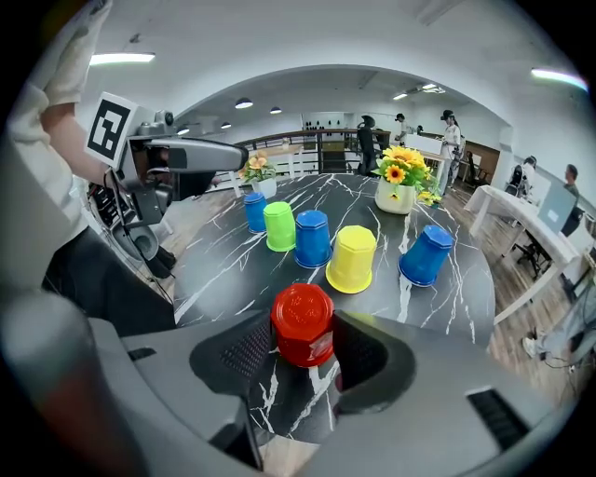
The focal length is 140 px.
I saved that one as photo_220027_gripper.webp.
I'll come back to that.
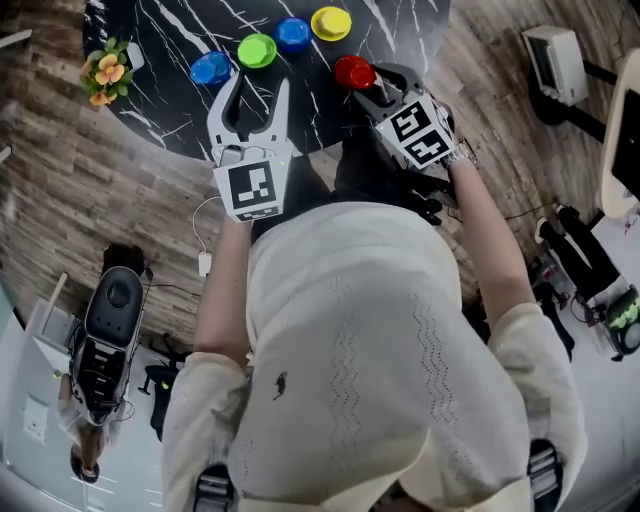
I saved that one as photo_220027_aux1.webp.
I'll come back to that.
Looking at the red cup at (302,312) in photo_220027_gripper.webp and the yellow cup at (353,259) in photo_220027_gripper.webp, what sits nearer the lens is the red cup.
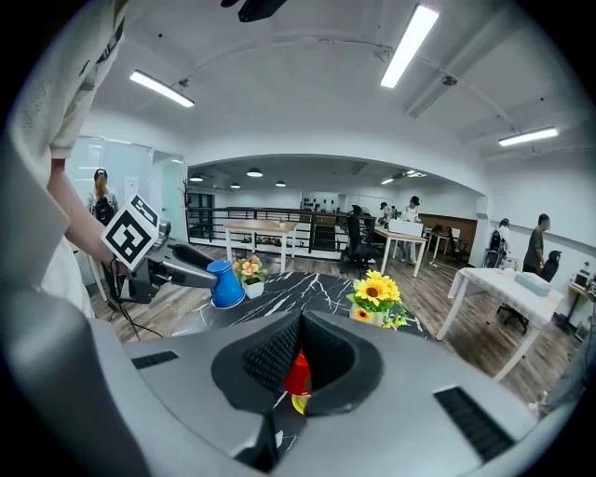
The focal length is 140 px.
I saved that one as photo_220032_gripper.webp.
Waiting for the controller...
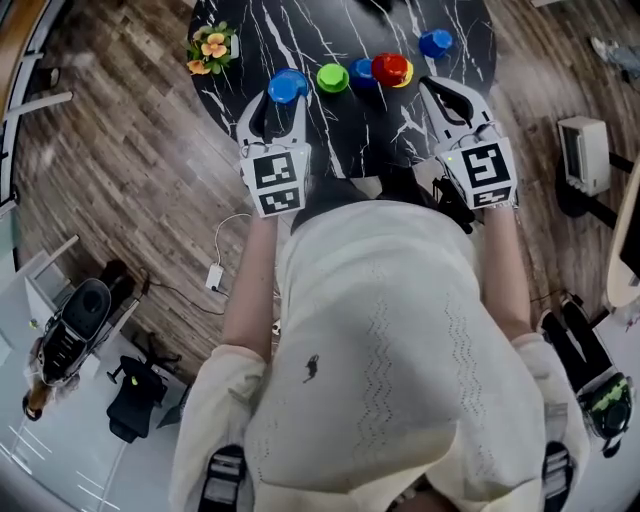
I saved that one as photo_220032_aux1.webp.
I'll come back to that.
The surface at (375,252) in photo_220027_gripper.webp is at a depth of 25 centimeters.
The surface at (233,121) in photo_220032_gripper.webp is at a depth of 250 centimeters.
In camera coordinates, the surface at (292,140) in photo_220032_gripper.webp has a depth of 255 centimeters.
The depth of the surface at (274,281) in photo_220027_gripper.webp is 22 centimeters.
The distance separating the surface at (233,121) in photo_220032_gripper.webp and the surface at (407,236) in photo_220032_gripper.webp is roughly 451 centimeters.
